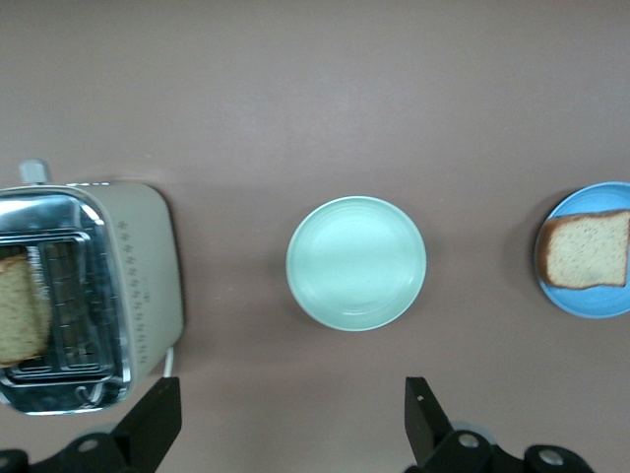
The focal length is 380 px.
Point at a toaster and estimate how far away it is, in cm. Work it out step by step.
Position in the image: (138, 286)
Edges: (91, 183), (91, 410)
Apparent size = 410 - 183 = 227 px
Physical size ≈ 24.9 cm
Depth = focal length × physical size / apparent size = 380 × 24.9 / 227 = 41.7 cm
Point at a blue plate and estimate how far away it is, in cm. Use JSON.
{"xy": [583, 302], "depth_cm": 56.6}
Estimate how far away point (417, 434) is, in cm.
13.3
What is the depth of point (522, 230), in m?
0.561
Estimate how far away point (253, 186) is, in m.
0.553
